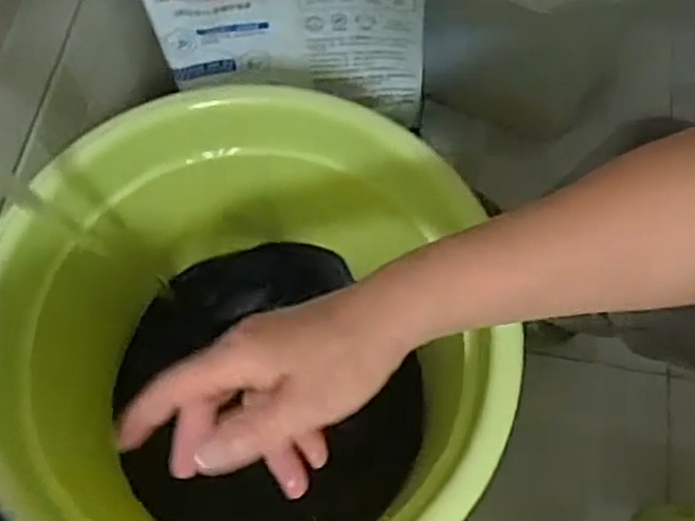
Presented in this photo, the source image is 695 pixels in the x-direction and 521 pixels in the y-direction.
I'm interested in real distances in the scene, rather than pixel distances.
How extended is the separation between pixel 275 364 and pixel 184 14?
1.622 feet

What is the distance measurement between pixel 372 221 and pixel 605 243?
0.307 meters

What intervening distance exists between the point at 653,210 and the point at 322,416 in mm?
177

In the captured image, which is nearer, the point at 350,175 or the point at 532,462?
the point at 350,175

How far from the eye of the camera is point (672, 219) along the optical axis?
0.352 metres

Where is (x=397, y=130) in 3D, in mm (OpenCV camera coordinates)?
(36, -94, 561)

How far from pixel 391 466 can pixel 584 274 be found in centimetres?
41.0

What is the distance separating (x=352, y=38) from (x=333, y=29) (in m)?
0.022

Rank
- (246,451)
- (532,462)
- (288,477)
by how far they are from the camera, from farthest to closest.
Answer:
(532,462) > (288,477) > (246,451)

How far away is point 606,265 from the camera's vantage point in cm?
36.6

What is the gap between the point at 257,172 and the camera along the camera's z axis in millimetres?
653

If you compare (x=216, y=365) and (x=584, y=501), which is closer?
(x=216, y=365)

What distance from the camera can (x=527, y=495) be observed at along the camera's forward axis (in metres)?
0.824

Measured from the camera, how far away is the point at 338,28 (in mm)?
768

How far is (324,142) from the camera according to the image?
0.596 meters

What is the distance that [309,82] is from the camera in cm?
82.3

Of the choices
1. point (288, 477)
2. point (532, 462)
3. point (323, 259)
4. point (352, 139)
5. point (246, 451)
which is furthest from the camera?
point (532, 462)

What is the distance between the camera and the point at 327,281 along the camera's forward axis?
746mm

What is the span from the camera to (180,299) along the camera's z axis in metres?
0.693

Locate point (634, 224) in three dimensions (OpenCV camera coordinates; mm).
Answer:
(131, -16, 356)

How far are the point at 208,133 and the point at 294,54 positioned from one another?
0.770ft

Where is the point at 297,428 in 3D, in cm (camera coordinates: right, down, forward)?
(-2.3, 7.6, 35.5)

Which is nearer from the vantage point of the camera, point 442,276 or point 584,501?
point 442,276
